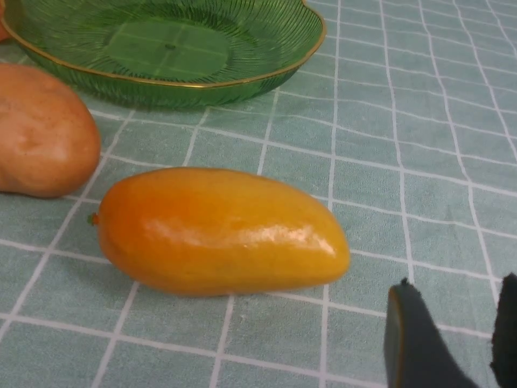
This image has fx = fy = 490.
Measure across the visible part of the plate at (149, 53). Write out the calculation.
Real size ≈ 19.6 cm
Opposite edges: (26, 54), (313, 54)
Size in the image = 313 - 26 = 287 px
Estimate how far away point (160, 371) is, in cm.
21.3
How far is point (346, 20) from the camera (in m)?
0.51
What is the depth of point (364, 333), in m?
0.24
